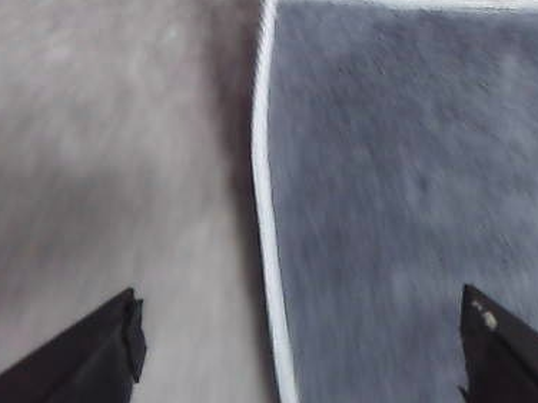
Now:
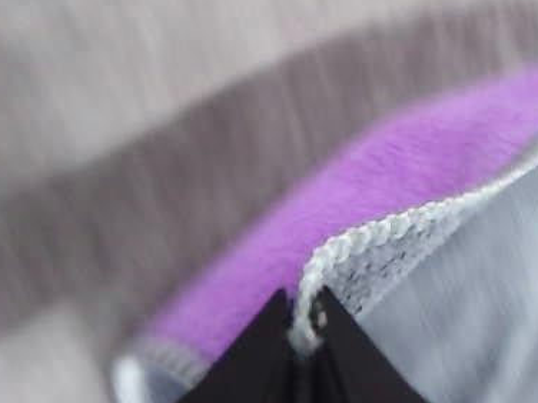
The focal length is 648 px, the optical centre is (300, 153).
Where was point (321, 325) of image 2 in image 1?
on the gripper
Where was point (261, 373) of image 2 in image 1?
on the gripper
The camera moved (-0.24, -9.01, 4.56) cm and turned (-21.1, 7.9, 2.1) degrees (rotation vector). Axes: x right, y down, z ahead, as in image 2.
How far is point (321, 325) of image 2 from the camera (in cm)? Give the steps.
Same point in image 1: it moves with the camera, so can't triangulate
Depth by eye ≈ 10.7 cm
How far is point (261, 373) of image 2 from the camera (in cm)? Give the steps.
Same point in image 1: it moves with the camera, so can't triangulate
Depth by eye ≈ 9.0 cm
